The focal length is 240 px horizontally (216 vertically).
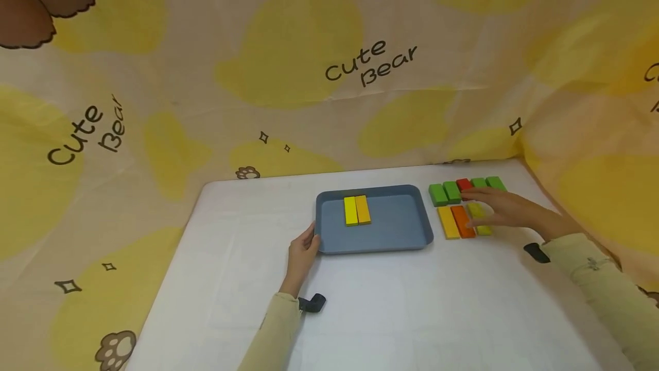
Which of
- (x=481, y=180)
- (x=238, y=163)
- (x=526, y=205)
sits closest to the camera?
(x=526, y=205)

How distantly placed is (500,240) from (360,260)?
1.067 ft

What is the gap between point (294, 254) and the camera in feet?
1.737

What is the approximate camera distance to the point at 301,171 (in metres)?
0.760

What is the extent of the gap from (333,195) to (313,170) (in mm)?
129

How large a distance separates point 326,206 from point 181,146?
0.416m

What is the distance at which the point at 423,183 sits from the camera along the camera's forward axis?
2.164 ft

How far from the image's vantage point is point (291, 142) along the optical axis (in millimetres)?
656

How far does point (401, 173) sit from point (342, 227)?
251 millimetres

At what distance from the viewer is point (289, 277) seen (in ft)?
1.671

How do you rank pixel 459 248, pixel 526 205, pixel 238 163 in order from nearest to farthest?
pixel 526 205 → pixel 459 248 → pixel 238 163

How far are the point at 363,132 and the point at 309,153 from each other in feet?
0.545

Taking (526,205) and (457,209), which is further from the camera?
(457,209)

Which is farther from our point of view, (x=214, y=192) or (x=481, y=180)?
(x=214, y=192)

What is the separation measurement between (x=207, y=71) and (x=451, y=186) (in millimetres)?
636

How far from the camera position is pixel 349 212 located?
25.13 inches

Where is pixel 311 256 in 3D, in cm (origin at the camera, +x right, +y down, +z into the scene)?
(-4.9, 17.7, 54.0)

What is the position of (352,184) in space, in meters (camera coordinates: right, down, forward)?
(0.055, 0.000, 0.698)

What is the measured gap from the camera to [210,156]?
689mm

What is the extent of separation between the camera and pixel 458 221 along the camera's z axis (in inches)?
23.24

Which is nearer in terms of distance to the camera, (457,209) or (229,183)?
(457,209)

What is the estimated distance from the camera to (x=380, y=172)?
737 millimetres

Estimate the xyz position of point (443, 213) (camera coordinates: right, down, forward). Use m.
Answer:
(0.275, 0.080, 0.608)
